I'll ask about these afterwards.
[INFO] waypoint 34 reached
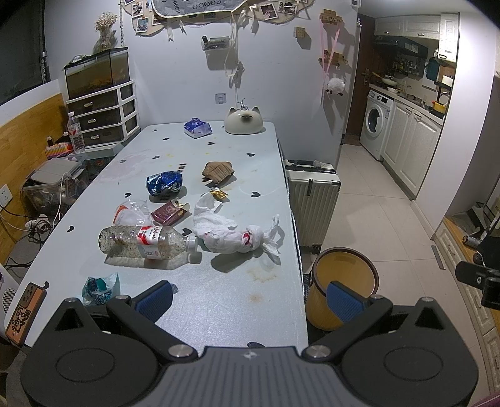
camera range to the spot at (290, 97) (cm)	104.3
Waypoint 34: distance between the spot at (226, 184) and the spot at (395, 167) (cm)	233.4
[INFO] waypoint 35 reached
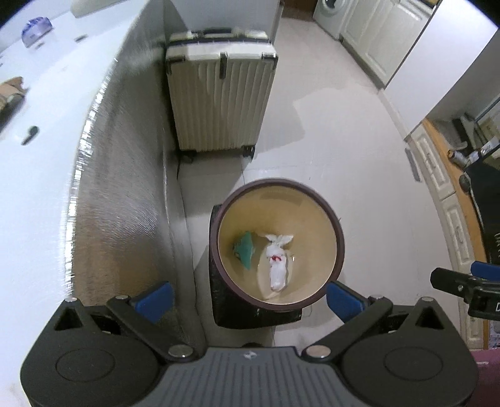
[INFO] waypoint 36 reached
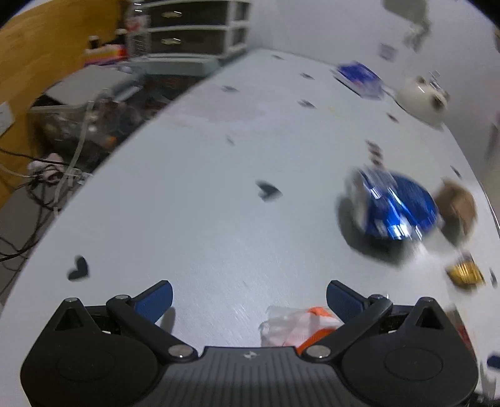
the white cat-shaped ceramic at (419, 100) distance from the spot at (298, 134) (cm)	45.6
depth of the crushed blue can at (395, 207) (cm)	18.7
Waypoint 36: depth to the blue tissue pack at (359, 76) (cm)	45.0
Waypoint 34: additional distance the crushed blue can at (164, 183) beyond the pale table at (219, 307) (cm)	21.0
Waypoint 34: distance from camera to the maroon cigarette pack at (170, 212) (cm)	55.8
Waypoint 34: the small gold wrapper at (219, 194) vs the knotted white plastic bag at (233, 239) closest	knotted white plastic bag
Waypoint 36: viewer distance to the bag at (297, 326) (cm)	17.4
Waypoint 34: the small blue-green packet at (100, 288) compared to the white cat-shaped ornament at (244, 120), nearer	small blue-green packet
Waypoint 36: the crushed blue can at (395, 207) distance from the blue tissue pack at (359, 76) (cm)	47.0
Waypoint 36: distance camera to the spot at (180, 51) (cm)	51.9
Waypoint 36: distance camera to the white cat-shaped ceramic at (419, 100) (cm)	43.2
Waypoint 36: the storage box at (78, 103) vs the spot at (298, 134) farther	storage box at (78, 103)
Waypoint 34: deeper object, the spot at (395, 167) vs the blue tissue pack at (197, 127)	spot at (395, 167)
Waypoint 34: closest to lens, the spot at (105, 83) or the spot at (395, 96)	spot at (105, 83)
